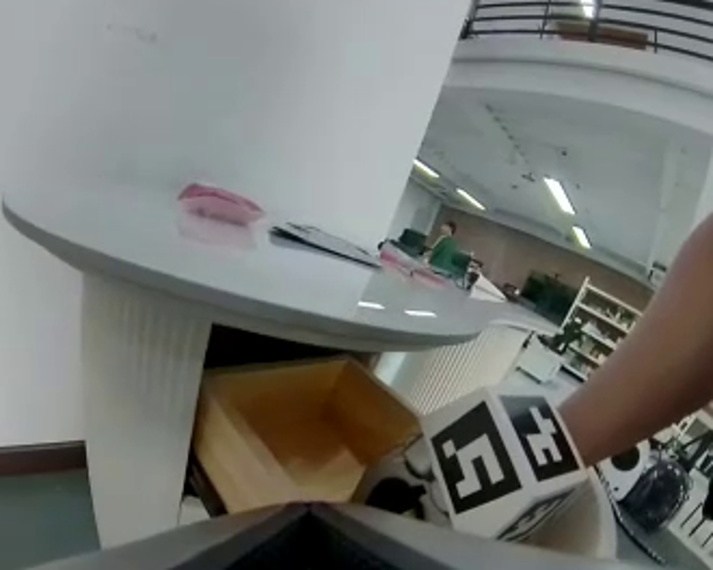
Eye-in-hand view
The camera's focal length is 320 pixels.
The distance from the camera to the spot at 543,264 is 211.5in.
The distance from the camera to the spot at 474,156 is 183.9in.
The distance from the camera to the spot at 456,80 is 115.5in.
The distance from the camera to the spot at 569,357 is 213.0in.
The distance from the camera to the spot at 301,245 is 14.0in.
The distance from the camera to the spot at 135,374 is 9.5in.
